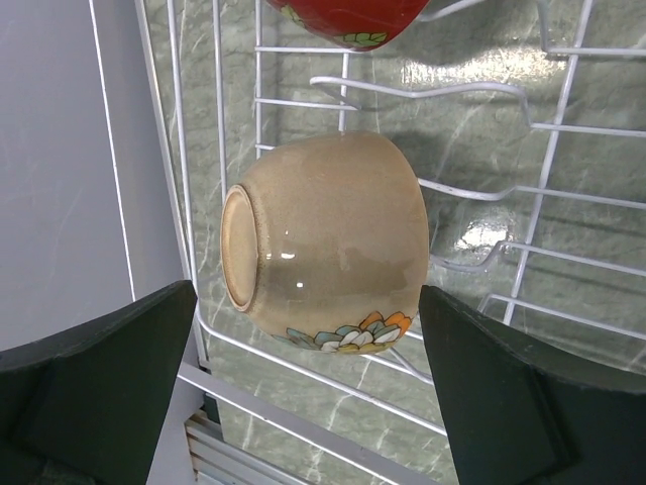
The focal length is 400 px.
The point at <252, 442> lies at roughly 0.419 m from the camera.
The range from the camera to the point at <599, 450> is 0.057 m.
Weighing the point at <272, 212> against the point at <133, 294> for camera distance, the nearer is the point at <272, 212>.
